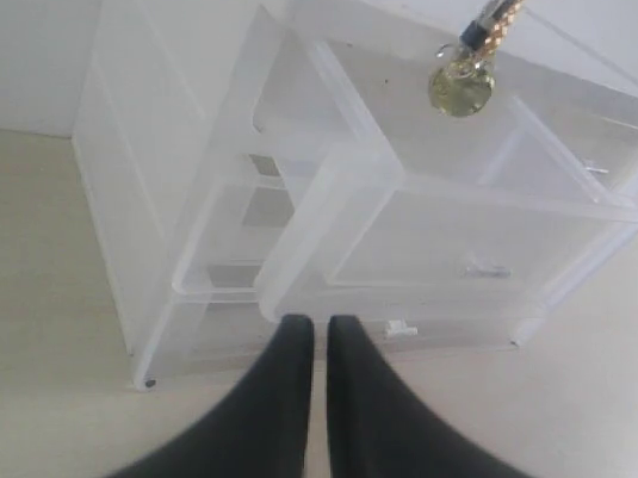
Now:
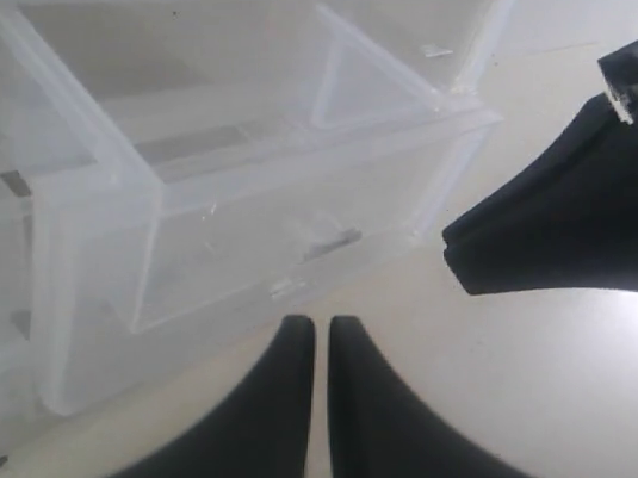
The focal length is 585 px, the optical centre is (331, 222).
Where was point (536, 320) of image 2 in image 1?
[629, 451]
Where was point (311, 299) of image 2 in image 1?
[418, 354]
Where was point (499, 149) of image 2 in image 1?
[625, 287]
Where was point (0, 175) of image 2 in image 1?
[251, 156]
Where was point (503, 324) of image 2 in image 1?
[596, 443]
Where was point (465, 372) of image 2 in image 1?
[548, 470]
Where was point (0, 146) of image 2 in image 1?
[262, 133]
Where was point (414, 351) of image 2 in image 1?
[503, 432]
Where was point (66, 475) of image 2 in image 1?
[195, 412]
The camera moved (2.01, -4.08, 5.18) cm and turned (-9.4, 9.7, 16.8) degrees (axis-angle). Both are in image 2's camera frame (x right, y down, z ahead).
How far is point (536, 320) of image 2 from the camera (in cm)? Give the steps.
Same point in image 1: (629, 451)
Lens distortion: small
Corrected for the turn = (629, 451) rotated by (9.4, -9.7, -16.8) degrees = (540, 264)
Shift in y = 264 − 320 = -56 px
Pixels from centre = 264 − 222 = 42 px
Depth = (focal length × move down − pixels from centre × move ahead) ÷ shift = (585 × (-4.08) − 42 × 5.18) ÷ (-56) = (-2386.8 − 217.56) ÷ (-56) = -2604.36 ÷ (-56) = 46.5 cm
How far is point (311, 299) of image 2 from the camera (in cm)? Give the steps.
Same point in image 1: (418, 354)
Lens distortion: small
Corrected for the turn = (418, 354) rotated by (9.4, -9.7, -16.8) degrees = (338, 240)
Shift in y = 240 − 299 = -59 px
Pixels from centre = 240 − 222 = 18 px
Depth = (focal length × move down − pixels from centre × move ahead) ÷ shift = (585 × (-4.08) − 18 × 5.18) ÷ (-59) = (-2386.8 − 93.24) ÷ (-59) = -2480.04 ÷ (-59) = 42.0 cm
